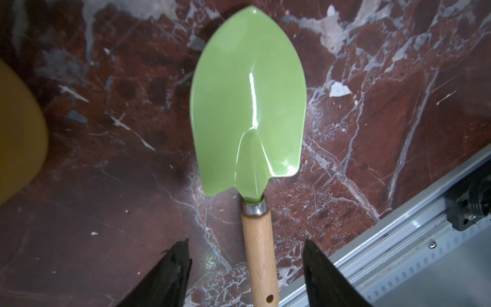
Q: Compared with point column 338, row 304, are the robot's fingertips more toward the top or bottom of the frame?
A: top
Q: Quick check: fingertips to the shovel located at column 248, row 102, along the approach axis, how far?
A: 3.8cm
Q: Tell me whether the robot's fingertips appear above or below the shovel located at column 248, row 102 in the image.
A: below
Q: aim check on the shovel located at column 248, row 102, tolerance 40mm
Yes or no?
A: no
